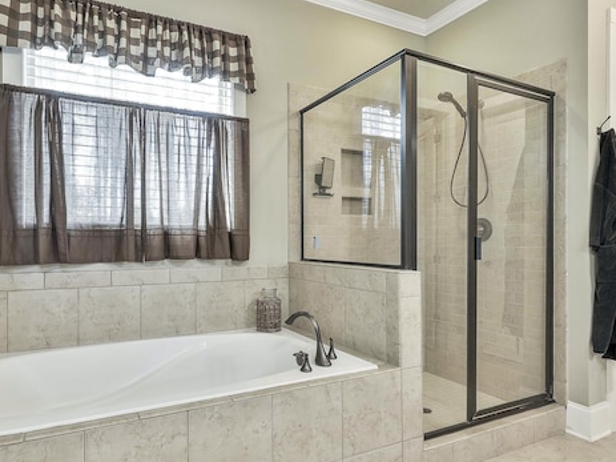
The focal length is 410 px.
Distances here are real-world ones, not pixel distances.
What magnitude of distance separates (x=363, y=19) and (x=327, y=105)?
935 millimetres

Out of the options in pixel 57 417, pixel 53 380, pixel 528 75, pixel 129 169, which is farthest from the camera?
pixel 528 75

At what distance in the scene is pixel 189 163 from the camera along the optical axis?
256 centimetres

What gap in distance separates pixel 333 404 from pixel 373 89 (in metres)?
1.84

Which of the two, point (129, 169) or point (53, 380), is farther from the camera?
point (129, 169)

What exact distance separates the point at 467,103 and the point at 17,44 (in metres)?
2.48

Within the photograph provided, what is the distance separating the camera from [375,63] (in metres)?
3.40

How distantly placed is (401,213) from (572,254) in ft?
3.85

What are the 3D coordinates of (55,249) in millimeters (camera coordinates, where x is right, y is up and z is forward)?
(-1395, -102, 2157)

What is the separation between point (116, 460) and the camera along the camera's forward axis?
1.32 meters

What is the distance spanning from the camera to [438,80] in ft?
8.11

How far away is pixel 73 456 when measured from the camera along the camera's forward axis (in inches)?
49.5

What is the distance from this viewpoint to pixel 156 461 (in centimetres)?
139

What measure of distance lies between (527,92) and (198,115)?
201cm

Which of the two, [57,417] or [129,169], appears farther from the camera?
[129,169]

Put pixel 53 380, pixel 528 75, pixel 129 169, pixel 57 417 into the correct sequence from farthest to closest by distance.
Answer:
pixel 528 75, pixel 129 169, pixel 53 380, pixel 57 417

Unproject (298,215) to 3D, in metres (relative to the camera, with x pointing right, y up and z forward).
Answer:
(-0.08, 0.11, 3.00)

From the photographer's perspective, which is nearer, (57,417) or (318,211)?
(57,417)

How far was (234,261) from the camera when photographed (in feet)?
9.01

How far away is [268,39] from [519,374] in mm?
2741

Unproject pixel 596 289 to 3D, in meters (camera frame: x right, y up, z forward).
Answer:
(1.65, -0.34, 2.54)

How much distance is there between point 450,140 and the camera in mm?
2660

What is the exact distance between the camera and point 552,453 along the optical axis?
2.34 metres
